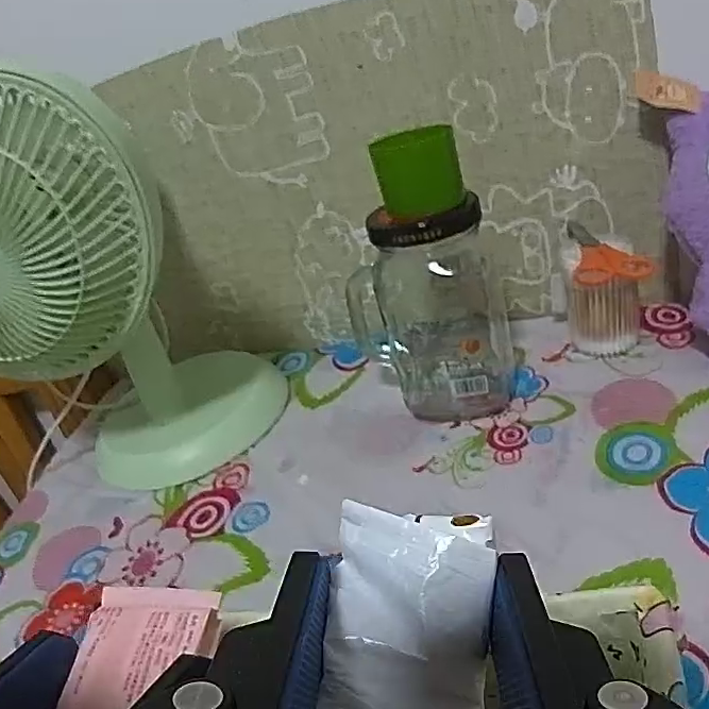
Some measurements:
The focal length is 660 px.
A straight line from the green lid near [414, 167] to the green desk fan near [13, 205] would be 22.7 centimetres long.
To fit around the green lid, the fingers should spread 4.8 centimetres.
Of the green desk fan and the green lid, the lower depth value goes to the green desk fan.
